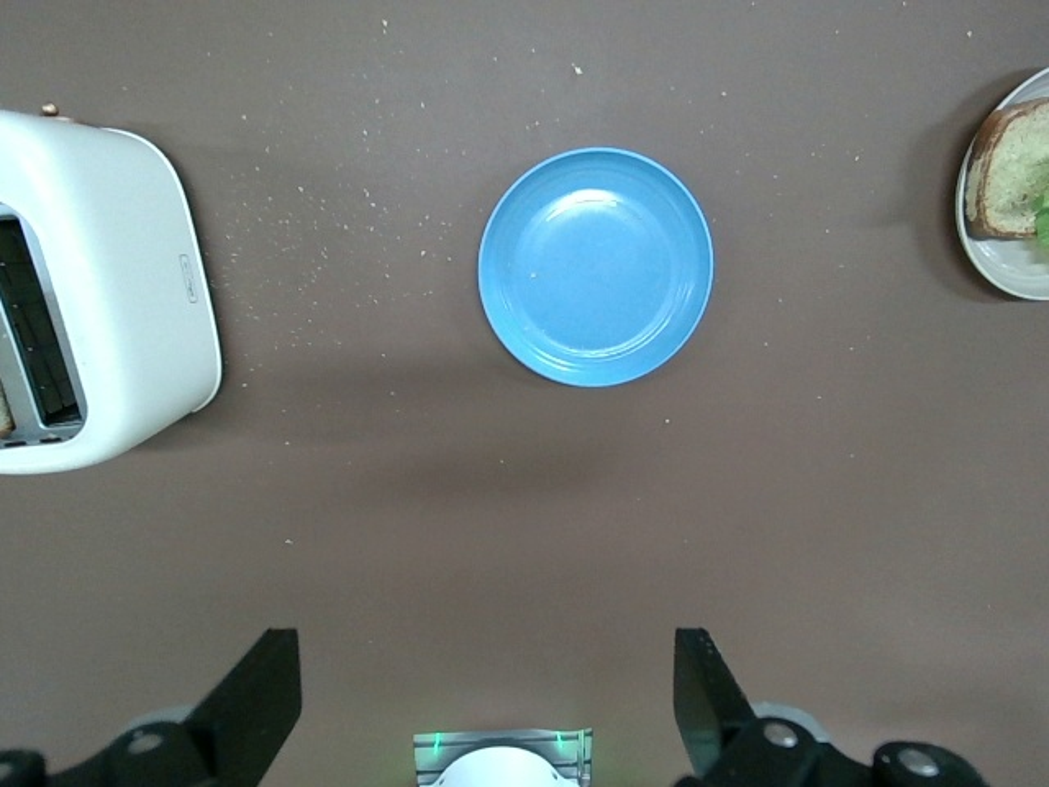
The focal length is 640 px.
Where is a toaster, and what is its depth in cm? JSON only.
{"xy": [110, 356], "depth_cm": 39.5}
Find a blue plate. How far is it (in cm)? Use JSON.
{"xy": [595, 269], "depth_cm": 54.9}
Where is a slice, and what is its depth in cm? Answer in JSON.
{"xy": [1007, 181], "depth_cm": 51.4}
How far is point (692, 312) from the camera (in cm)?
54.8
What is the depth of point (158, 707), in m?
0.659
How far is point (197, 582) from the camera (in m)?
0.619
